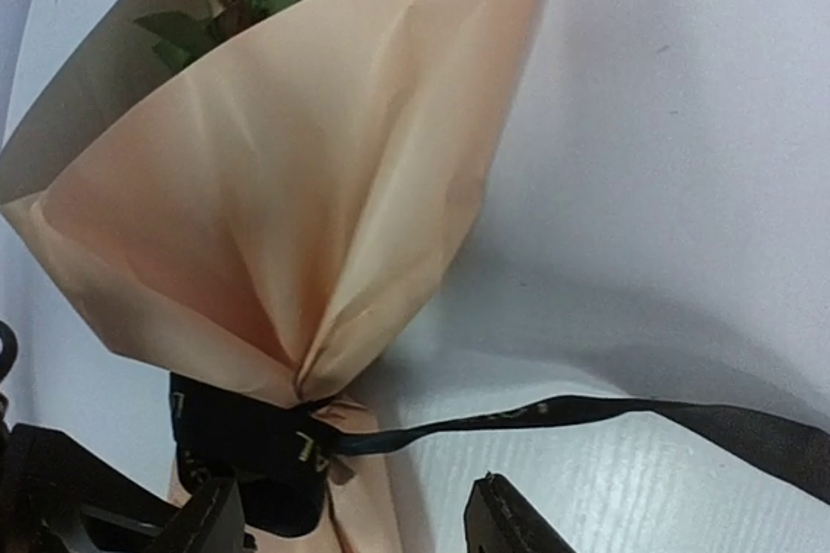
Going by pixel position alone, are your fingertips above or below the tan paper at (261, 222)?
Below.
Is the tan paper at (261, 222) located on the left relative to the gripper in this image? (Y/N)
Y.
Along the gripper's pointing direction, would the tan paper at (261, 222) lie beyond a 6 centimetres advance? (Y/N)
Y.
